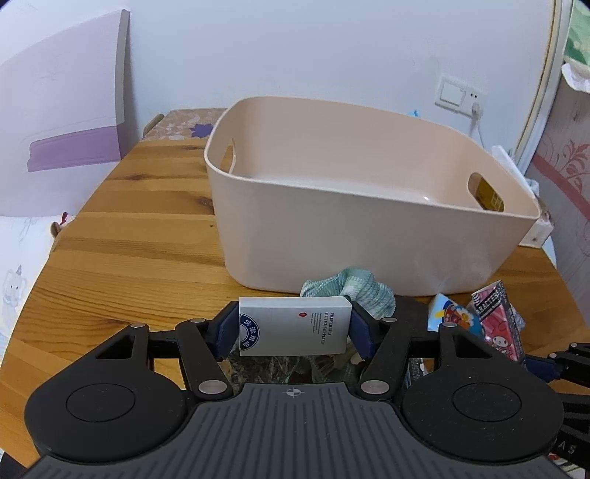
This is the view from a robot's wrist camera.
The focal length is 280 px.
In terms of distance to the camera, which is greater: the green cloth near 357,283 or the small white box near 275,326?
The green cloth

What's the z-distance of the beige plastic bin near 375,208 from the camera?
Roughly 0.152 metres

